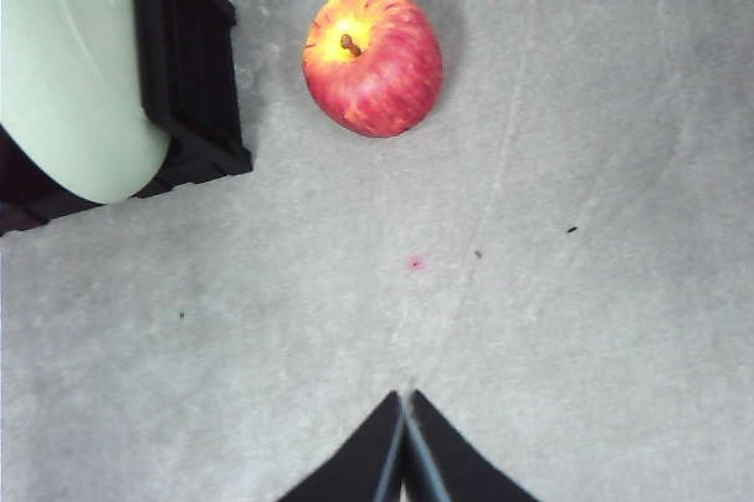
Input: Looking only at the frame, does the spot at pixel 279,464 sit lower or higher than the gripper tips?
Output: lower
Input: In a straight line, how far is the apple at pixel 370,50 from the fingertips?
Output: 8.2 in
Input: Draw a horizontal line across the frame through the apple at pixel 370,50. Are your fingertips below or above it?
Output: below
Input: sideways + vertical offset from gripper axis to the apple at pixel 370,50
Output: left by 0.7 in / up by 3.4 in
